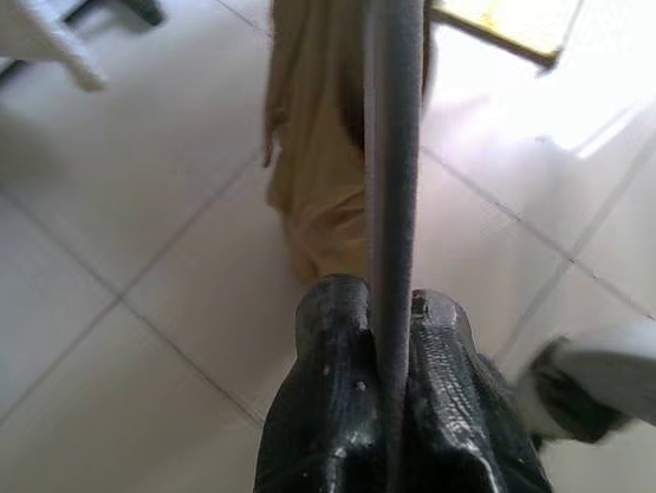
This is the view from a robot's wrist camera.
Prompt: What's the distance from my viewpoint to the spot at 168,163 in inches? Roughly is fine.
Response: The depth is 35in.

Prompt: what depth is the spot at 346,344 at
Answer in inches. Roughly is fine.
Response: Maybe 3in.

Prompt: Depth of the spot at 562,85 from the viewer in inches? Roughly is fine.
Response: I'd say 37in.

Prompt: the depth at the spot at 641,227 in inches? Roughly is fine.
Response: I'd say 33in.

